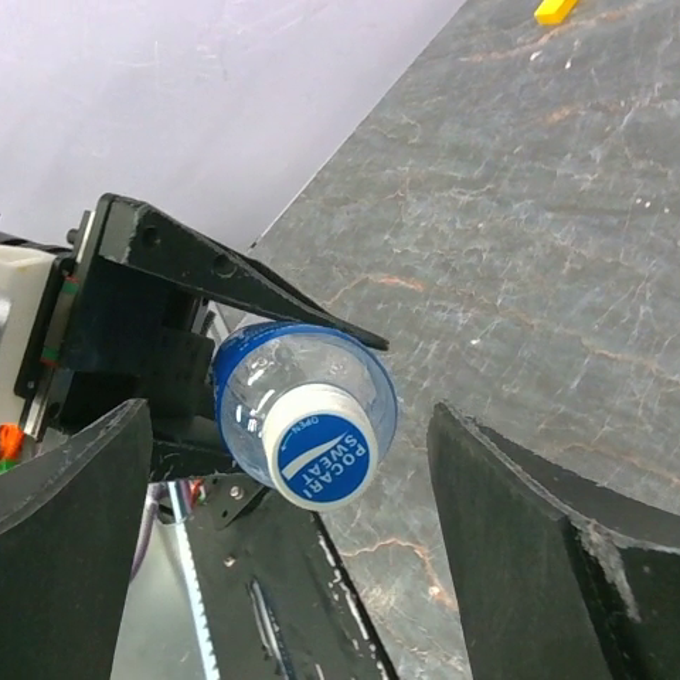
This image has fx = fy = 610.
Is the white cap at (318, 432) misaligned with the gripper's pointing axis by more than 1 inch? No
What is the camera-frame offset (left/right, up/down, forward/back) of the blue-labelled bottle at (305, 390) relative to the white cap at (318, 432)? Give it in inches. Left: 0.1 inches, then up: 0.4 inches, then forward: 0.5 inches
